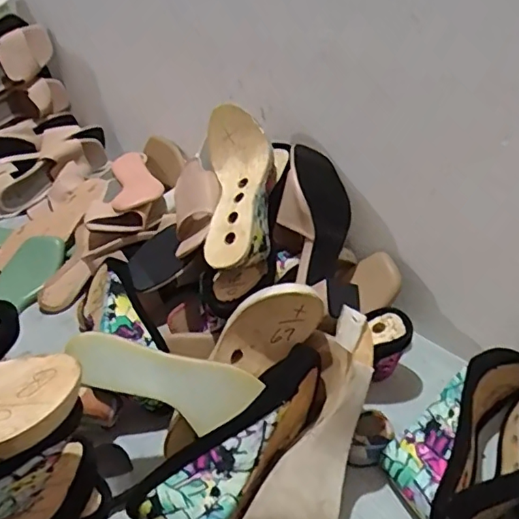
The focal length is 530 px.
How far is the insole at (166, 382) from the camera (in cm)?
53.8
